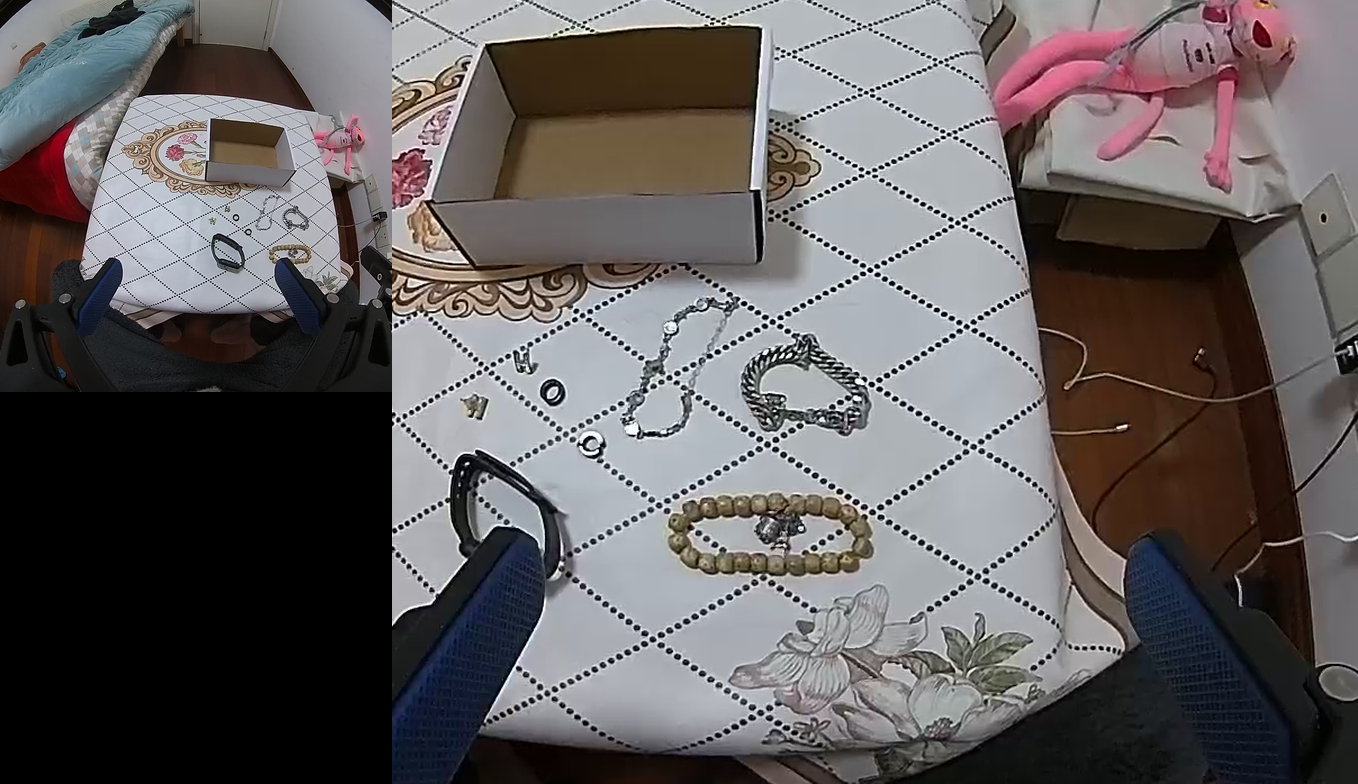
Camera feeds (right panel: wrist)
**Question:** How far does the camera sit from the table located at (919, 293)?
1. 137.2 centimetres 2. 72.8 centimetres 3. 38.6 centimetres 4. 20.5 centimetres
**Answer:** 3

**Question:** From this vantage point, how far off is the surface at (664, 443)?
1. 15.8 centimetres 2. 160.7 centimetres 3. 74.1 centimetres 4. 34.2 centimetres
**Answer:** 4

**Question:** Work out how far the surface at (863, 518) is from the camera's viewpoint.
1. 18.2 centimetres 2. 33.8 centimetres 3. 9.8 centimetres
**Answer:** 2

**Question:** Let me know the depth of the surface at (624, 532).
1. 7.0 centimetres 2. 15.1 centimetres 3. 3.2 centimetres 4. 32.5 centimetres
**Answer:** 4

